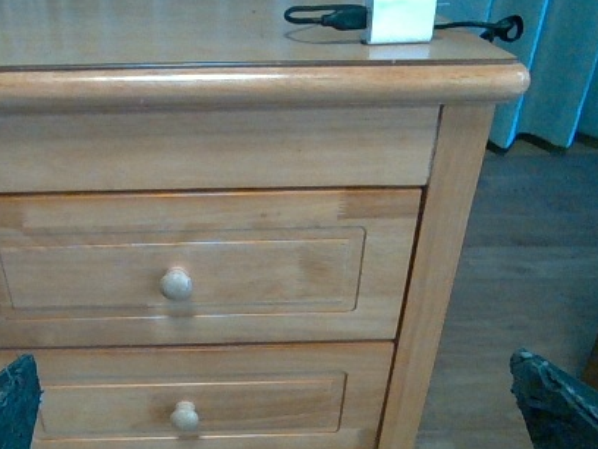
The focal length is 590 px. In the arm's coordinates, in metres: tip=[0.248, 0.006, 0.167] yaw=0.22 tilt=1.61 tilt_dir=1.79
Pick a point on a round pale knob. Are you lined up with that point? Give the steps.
Round pale knob: at (175, 283)
Where the gripper would land, going straight down: below the picture
Gap right in the picture ≈ -0.049 m
Gap up in the picture ≈ 0.305 m
Picture right, in the arm's axes = (cos(yaw), sin(yaw)) = (cos(0.22), sin(0.22)) = (0.976, 0.218)
Picture up, in the arm's axes = (-sin(yaw), cos(yaw)) = (-0.218, 0.976)
Move = gap right × picture right + gap up × picture up = -0.049 × (0.976, 0.218) + 0.305 × (-0.218, 0.976) = (-0.114, 0.287) m
New position = tip + move = (0.248, 0.006) + (-0.114, 0.287) = (0.134, 0.293) m
Length of the move = √((-0.114)² + 0.287²) = 0.309 m
Lined up (within 0.02 m)? 0.309 ≥ 0.02, so no
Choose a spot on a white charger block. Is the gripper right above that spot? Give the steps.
White charger block: at (400, 12)
Where the gripper would land, going straight down: below the picture
Gap right in the picture ≈ 0.119 m
Gap up in the picture ≈ 0.363 m
Picture right, in the arm's axes = (cos(yaw), sin(yaw)) = (cos(0.22), sin(0.22)) = (0.976, 0.218)
Picture up, in the arm's axes = (-sin(yaw), cos(yaw)) = (-0.218, 0.976)
Move = gap right × picture right + gap up × picture up = 0.119 × (0.976, 0.218) + 0.363 × (-0.218, 0.976) = (0.037, 0.380) m
New position = tip + move = (0.248, 0.006) + (0.037, 0.380) = (0.285, 0.386) m
Length of the move = √(0.037² + 0.380²) = 0.382 m
Lined up (within 0.02 m)? 0.382 ≥ 0.02, so no
